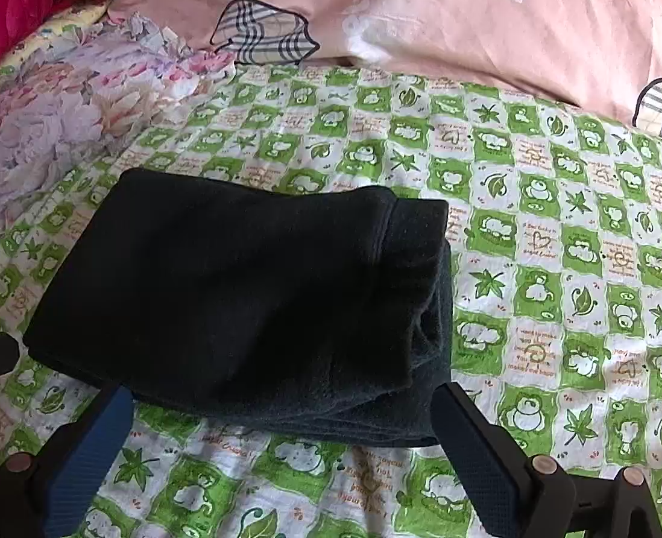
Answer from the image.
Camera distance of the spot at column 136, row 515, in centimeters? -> 14.0
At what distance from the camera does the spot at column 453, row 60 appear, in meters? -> 0.336
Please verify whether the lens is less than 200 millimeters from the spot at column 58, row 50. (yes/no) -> no
